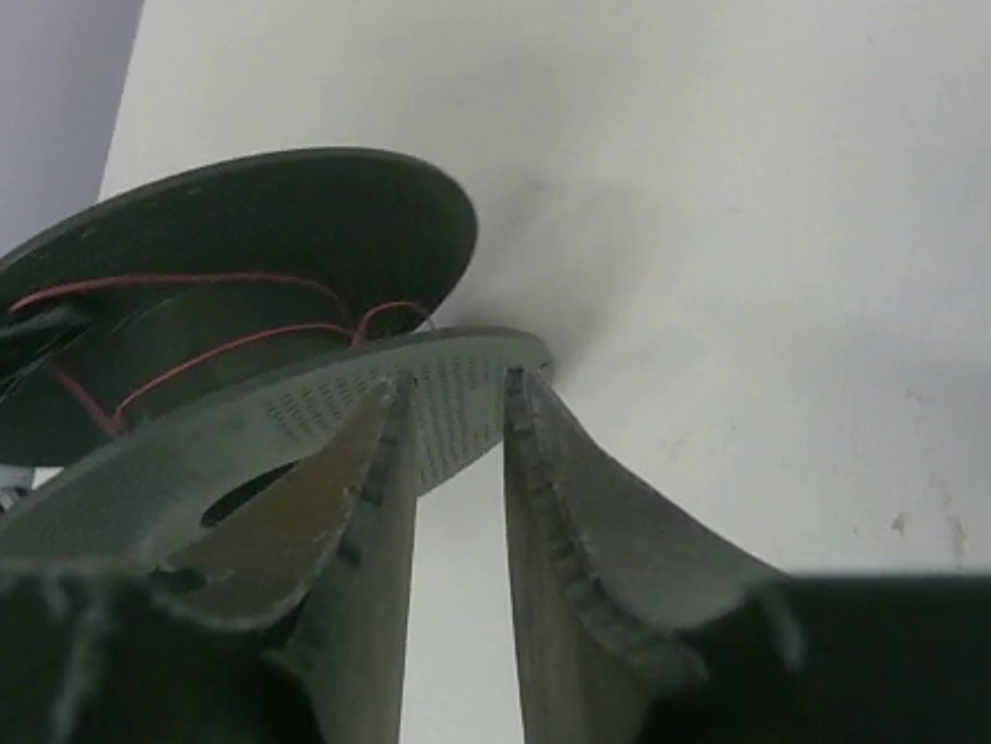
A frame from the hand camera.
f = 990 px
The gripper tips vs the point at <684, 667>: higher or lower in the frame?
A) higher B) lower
A) higher

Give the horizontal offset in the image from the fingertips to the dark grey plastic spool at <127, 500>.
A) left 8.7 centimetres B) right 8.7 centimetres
A) left 8.7 centimetres

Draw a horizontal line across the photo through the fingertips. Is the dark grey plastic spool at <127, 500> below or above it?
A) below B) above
A) below

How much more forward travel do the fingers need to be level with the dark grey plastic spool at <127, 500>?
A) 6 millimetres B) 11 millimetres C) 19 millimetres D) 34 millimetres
D) 34 millimetres

